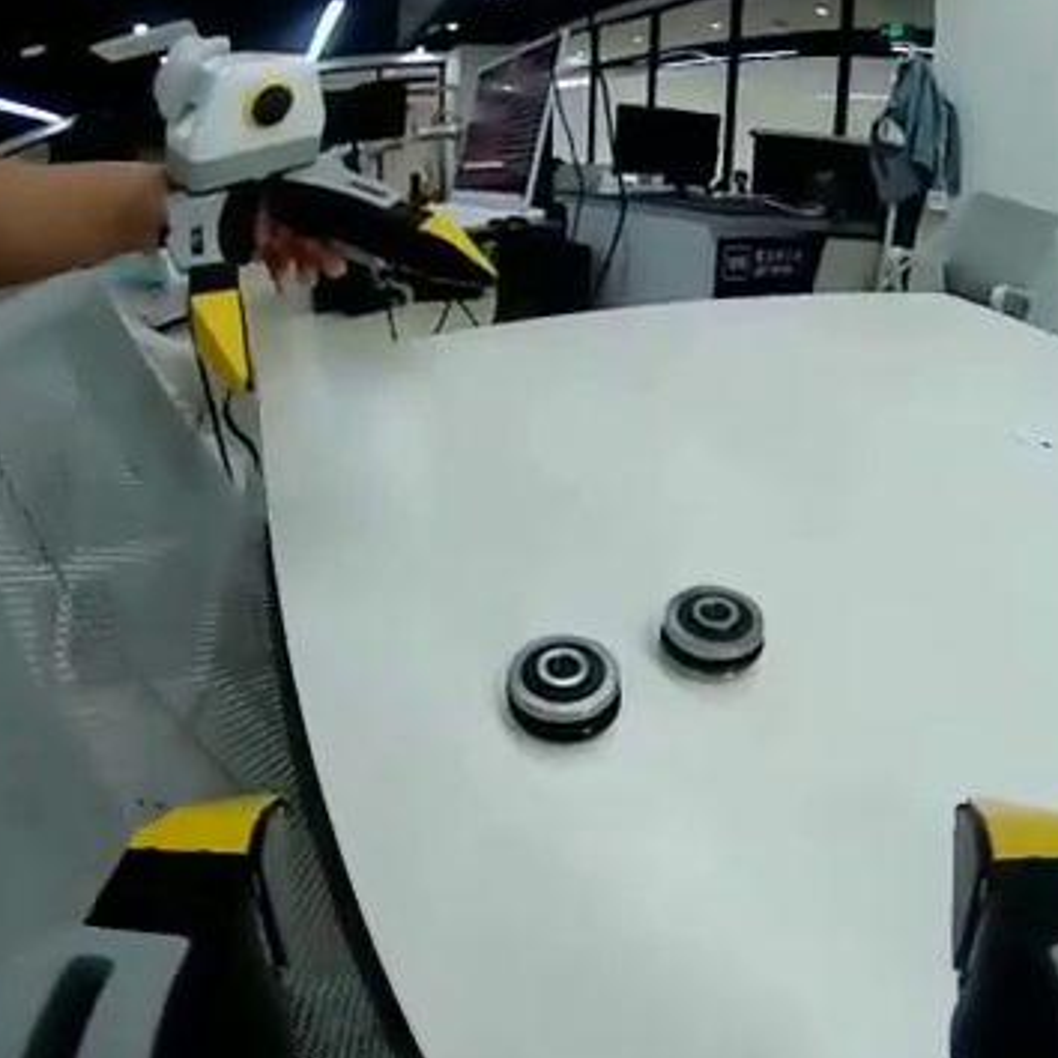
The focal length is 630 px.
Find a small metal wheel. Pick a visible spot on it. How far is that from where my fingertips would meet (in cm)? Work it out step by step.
Where the fingertips would meet: pixel (620, 801), depth ≈ 12.5 cm
Small metal wheel: pixel (563, 676), depth ≈ 23.0 cm
Ahead = object depth - fingertip depth = 23.0 - 12.5 = 10.5 cm
Right of the fingertips ≈ -1.8 cm
Down from the fingertips ≈ -0.1 cm
Straight-line distance = sqrt(ahead^2 + right^2 + down^2) = sqrt(10.5^2 + (-1.8)^2 + (-0.1)^2) = 10.7 cm
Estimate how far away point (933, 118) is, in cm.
174.7
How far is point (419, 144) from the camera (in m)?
3.468
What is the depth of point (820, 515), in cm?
36.5
